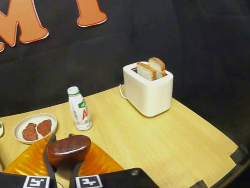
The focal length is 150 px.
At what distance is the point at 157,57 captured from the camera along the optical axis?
0.89 metres

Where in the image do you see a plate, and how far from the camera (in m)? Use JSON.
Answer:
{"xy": [36, 128], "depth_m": 0.521}

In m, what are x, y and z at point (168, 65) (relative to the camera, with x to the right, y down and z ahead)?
(0.300, -0.193, 0.955)

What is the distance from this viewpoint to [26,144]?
1.444ft

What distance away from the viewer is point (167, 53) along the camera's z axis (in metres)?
0.91

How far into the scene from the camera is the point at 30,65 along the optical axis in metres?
0.60

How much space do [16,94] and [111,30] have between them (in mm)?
638

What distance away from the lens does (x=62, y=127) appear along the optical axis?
1.751ft

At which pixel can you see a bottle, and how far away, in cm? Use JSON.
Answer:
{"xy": [80, 108], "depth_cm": 45.7}

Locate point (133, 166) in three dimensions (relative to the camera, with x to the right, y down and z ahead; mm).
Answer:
(47, 220, 369)

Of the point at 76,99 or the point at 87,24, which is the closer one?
the point at 76,99

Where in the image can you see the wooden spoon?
(69, 149)

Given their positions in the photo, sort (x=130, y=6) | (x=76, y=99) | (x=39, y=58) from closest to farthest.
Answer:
(x=76, y=99)
(x=39, y=58)
(x=130, y=6)

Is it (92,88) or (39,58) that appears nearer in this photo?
(39,58)

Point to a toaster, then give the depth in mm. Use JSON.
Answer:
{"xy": [148, 88], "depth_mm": 471}

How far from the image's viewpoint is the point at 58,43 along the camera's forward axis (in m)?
0.61

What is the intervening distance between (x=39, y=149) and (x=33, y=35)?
0.65 meters

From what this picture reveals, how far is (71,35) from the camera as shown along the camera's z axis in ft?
2.02

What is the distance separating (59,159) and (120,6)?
786 mm

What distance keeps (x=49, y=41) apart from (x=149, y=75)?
1.564 ft

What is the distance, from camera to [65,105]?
0.68 meters
